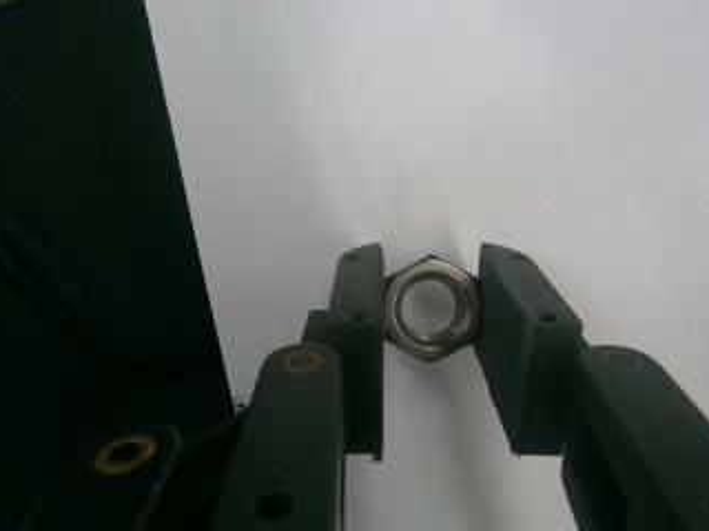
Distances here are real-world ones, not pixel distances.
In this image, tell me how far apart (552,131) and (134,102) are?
19.4 cm

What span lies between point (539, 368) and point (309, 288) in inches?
2.63

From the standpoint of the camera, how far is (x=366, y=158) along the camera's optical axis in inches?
4.96

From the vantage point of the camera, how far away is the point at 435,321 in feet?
0.346

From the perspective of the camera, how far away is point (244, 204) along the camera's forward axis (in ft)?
0.423

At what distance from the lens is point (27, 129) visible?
22.7cm

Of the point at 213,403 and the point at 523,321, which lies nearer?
the point at 523,321

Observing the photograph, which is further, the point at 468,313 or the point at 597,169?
the point at 597,169

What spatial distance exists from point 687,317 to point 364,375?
9.1cm

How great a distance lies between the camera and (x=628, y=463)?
53 millimetres

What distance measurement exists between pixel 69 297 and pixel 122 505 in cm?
20.4

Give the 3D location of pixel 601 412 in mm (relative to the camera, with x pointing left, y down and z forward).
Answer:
(-33, 20, 61)

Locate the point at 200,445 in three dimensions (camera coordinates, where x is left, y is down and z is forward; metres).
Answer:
(0.020, 0.024, 0.066)

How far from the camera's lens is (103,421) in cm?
24.5

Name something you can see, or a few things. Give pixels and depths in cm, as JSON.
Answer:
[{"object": "steel hex nut", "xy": [428, 306], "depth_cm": 10.6}]

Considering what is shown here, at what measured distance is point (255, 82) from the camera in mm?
130

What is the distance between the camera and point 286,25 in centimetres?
13.0

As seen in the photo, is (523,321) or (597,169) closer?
(523,321)
